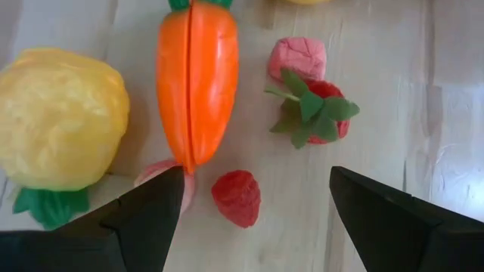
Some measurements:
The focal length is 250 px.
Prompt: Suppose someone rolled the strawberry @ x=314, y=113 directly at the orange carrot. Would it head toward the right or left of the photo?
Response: left

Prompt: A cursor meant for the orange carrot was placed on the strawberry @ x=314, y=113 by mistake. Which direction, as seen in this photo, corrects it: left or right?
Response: left

